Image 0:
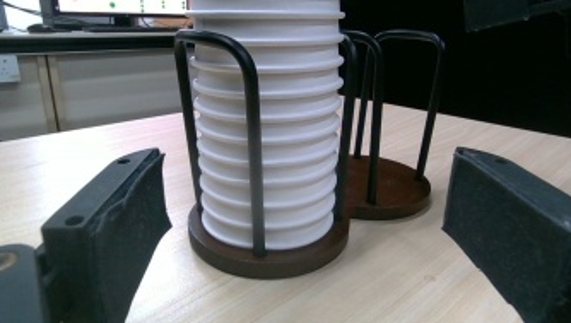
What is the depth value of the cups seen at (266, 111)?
Around 18.5 cm.
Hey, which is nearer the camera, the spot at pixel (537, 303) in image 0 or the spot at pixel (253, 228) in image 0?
The spot at pixel (537, 303) in image 0.
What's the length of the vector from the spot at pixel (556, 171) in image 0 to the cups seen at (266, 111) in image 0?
Around 33.6 cm.
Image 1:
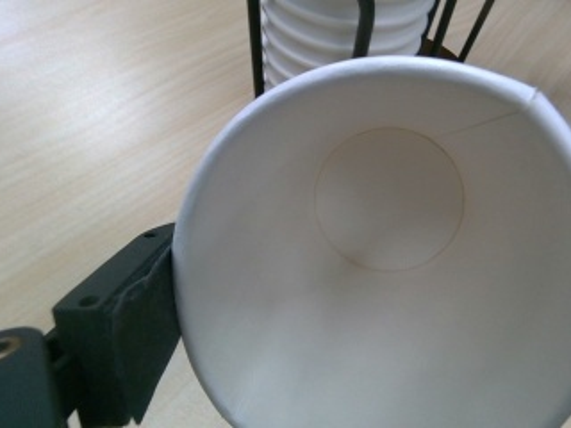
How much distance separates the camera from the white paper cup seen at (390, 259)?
Around 10.9 cm.
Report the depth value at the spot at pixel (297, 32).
Around 18.2 cm.
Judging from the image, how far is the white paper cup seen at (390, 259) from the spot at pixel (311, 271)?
Around 2.3 cm.
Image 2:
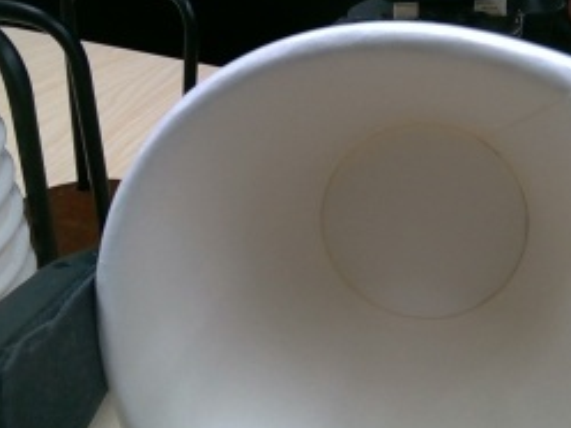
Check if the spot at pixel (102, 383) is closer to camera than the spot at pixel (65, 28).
Yes.
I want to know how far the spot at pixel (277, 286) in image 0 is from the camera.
Around 20.5 cm.
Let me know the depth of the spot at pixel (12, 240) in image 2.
Around 15.1 cm.
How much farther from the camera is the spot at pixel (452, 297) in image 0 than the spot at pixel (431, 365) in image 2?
11.3 cm.
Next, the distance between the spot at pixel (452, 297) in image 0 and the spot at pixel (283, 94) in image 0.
Around 13.9 cm.
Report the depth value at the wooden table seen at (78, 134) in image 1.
Around 26.2 cm.
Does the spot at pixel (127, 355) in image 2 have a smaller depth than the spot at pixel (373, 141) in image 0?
Yes.
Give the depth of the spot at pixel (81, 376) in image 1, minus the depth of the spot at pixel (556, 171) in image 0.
-30.8 cm.
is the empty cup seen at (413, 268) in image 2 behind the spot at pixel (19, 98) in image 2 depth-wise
No.
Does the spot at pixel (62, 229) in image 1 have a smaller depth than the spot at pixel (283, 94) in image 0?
No.
